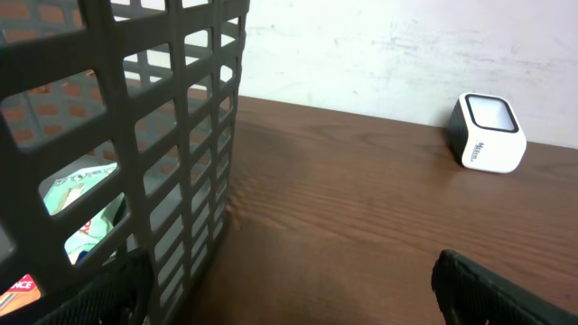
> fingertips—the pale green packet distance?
28.3 cm
